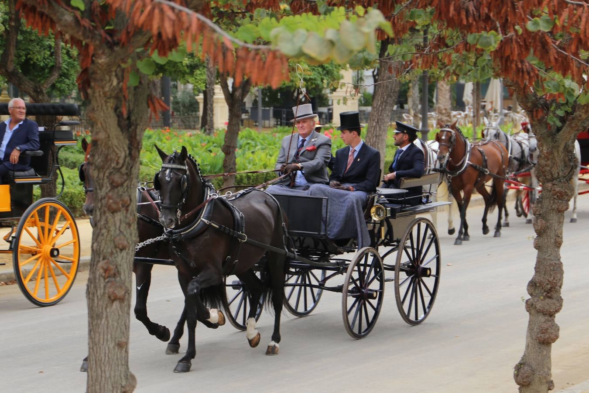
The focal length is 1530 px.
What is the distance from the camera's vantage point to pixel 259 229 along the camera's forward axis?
14415mm

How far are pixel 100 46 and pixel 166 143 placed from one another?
36.6 meters

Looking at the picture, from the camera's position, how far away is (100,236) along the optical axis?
728 centimetres

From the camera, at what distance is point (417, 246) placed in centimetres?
1697

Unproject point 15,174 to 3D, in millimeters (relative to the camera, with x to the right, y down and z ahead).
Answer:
(-3291, -265, 18084)

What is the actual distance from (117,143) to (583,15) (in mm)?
3087

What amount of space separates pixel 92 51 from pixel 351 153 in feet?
34.2

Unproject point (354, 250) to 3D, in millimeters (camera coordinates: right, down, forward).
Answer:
(646, 576, 16364)

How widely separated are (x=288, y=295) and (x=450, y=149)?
34.9 ft

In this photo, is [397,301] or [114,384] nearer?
[114,384]

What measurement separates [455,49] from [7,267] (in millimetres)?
12382

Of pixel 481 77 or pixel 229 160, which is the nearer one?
pixel 481 77

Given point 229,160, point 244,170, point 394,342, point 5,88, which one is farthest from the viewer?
point 5,88

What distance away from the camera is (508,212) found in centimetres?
3569

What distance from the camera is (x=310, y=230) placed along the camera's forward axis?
619 inches

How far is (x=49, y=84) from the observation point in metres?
26.3

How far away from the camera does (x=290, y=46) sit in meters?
5.45

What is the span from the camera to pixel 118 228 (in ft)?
23.9

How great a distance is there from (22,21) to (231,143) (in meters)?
4.70

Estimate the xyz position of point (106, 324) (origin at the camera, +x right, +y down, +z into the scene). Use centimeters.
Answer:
(-91, 62, 740)

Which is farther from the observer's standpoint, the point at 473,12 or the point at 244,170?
the point at 244,170

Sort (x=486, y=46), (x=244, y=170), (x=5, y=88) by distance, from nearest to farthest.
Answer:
(x=486, y=46), (x=244, y=170), (x=5, y=88)

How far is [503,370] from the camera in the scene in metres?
13.6
